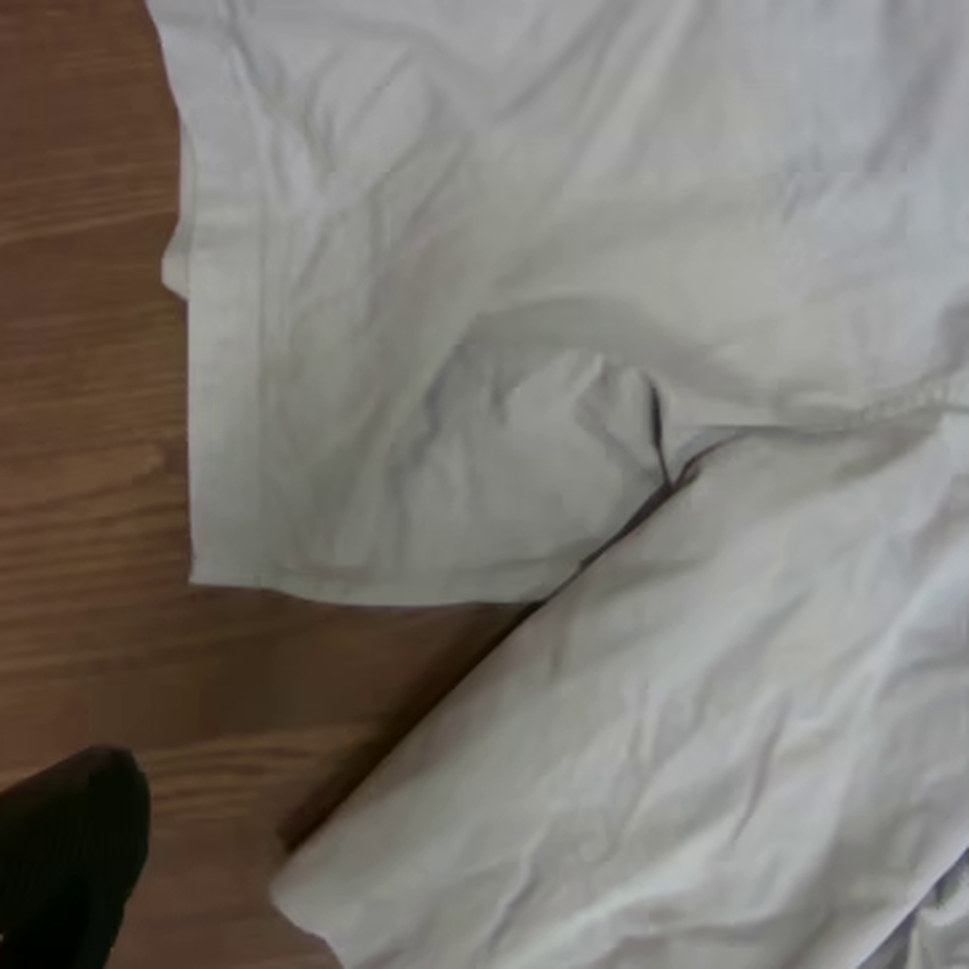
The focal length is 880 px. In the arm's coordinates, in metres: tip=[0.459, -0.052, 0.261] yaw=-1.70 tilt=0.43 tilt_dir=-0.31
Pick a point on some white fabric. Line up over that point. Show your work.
White fabric: at (929, 281)
Where the gripper would land: (510, 545)
Offset right in the image ~ 0.176 m
Offset up in the image ~ 0.113 m
Image right, in the arm's axes = (cos(yaw), sin(yaw)) = (cos(-1.70), sin(-1.70)) = (-0.129, -0.992)
Image up, in the arm's axes = (-sin(yaw), cos(yaw)) = (0.992, -0.129)
Move = offset right * image right + offset up * image up = 0.176 * (-0.129, -0.992) + 0.113 * (0.992, -0.129) = (0.089, -0.189) m
New position = tip + move = (0.459, -0.052) + (0.089, -0.189) = (0.548, -0.241) m
Length of the move = sqrt(0.089**2 + (-0.189)**2) = 0.209 m
Lined up before moving (within 0.02 m)? 0.209 >= 0.02, so no
